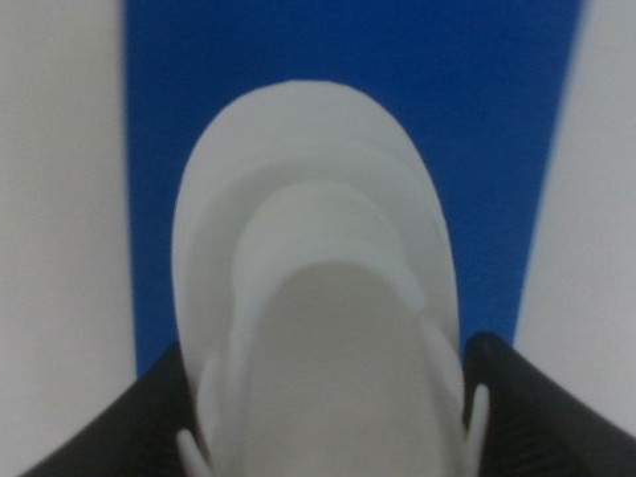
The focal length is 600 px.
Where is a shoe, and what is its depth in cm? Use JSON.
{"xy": [313, 264], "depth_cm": 13.8}
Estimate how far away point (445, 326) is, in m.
0.161
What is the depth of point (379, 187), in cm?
14.8
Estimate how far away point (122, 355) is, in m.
0.174
